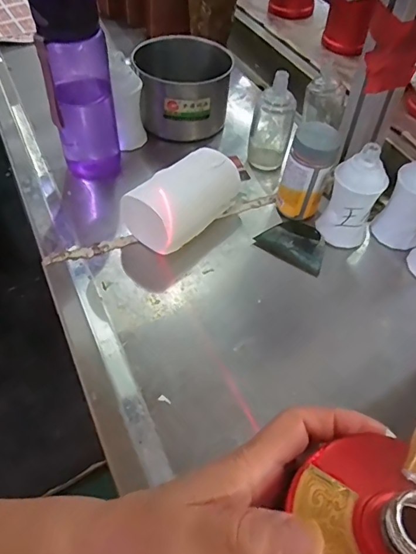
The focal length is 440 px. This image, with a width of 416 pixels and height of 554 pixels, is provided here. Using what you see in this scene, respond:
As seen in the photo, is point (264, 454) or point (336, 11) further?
point (336, 11)

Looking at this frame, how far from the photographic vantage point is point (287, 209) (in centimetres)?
53.7

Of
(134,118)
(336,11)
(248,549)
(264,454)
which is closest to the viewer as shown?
(248,549)

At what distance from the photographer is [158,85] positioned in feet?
1.900

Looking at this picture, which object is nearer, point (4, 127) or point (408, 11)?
point (408, 11)

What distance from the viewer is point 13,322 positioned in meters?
1.093

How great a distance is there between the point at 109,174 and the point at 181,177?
120 mm

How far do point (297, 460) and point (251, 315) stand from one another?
19.34 inches

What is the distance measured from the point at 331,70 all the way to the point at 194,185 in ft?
0.808

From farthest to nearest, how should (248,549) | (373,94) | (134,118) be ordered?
(134,118)
(373,94)
(248,549)

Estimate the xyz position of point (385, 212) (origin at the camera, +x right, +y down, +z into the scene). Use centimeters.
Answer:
(20.8, -7.5, 51.5)

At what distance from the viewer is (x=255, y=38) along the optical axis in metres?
0.807

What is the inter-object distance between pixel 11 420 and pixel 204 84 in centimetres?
80.6

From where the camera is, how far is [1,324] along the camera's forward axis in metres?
1.088

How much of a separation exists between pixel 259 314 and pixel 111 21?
0.649 metres

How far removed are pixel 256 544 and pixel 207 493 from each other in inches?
1.46

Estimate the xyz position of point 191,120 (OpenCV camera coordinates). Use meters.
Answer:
(-0.023, -0.218, 0.614)

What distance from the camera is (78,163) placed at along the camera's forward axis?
588 millimetres

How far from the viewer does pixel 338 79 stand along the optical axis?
0.573m

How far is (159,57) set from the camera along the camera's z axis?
2.050ft

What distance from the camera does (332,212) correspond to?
1.655ft

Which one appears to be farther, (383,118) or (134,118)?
(134,118)

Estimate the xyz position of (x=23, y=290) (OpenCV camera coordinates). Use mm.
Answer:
(-471, 34, 1124)
